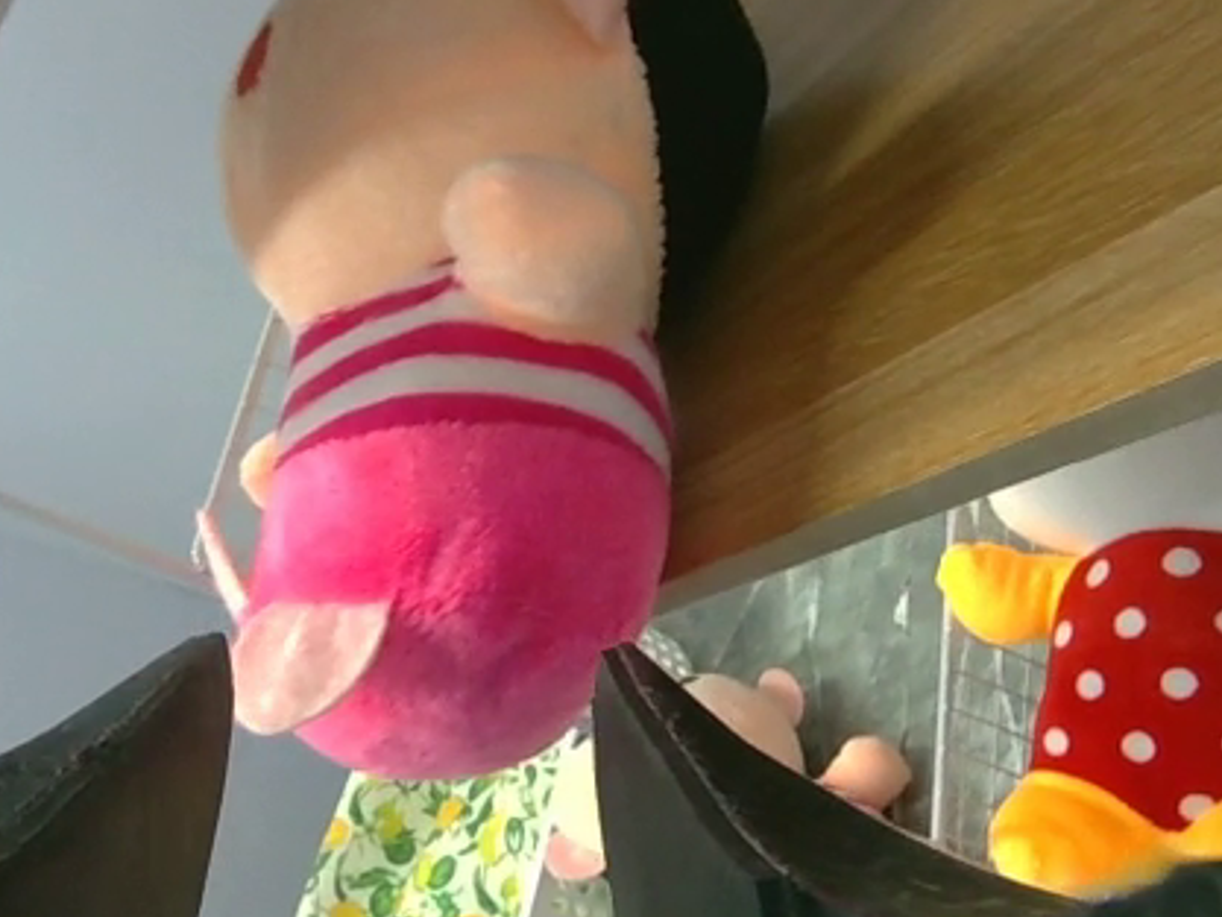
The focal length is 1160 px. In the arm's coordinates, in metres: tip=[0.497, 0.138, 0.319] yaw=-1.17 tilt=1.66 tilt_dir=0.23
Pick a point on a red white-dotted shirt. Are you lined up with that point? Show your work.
Red white-dotted shirt: at (1202, 681)
Going straight down, the gripper lands at: (724, 786)
Offset right in the image ≈ -0.001 m
Offset up in the image ≈ 0.097 m
Image right, in the arm's axes = (cos(yaw), sin(yaw)) = (cos(-1.17), sin(-1.17)) = (0.390, -0.921)
Image up, in the arm's axes = (-sin(yaw), cos(yaw)) = (0.921, 0.390)
Move = offset right · image right + offset up · image up = -0.001 · (0.390, -0.921) + 0.097 · (0.921, 0.390) = (0.089, 0.039) m
Target = tip + move = (0.497, 0.138) + (0.089, 0.039) = (0.586, 0.177) m
Length of the move = √(0.089² + 0.039²) = 0.097 m
Lined up (within 0.02 m)? 0.097 ≥ 0.02, so no
